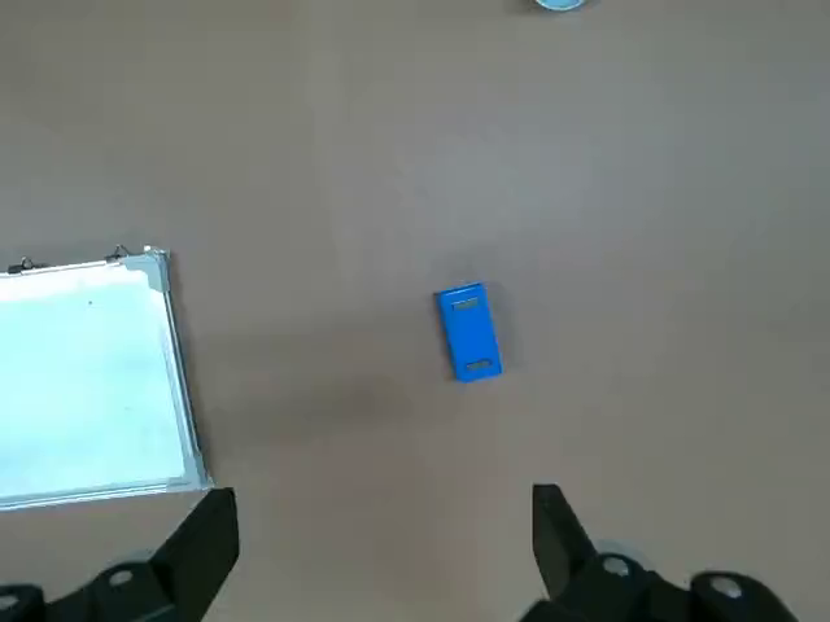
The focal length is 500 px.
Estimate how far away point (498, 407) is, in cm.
61.2
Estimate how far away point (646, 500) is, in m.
0.625
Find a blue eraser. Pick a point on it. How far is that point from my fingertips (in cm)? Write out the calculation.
Where the fingertips would meet: pixel (389, 489), depth: about 15.6 cm
Blue eraser: pixel (462, 305), depth: about 56.7 cm
Forward = object depth - fingertip depth = 56.7 - 15.6 = 41.1 cm
Right of the fingertips: about 6.0 cm
Down from the fingertips: about -6.4 cm
Total distance = sqrt(forward^2 + right^2 + down^2) = sqrt(41.1^2 + 6.0^2 + (-6.4)^2) = 42.0 cm
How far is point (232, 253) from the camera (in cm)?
59.4
